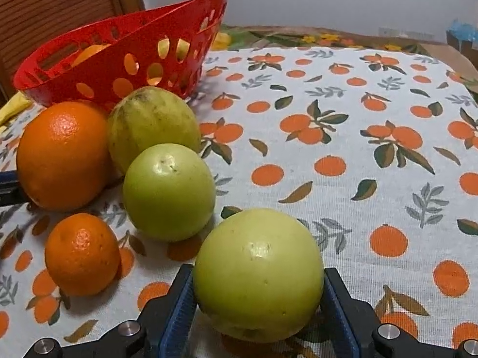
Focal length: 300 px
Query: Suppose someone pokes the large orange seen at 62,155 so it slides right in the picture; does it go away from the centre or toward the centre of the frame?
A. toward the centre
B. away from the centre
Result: A
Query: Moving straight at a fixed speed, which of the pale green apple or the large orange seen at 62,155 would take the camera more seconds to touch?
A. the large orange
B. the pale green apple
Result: A
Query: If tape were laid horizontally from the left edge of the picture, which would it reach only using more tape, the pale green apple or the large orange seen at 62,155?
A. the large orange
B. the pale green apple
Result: B
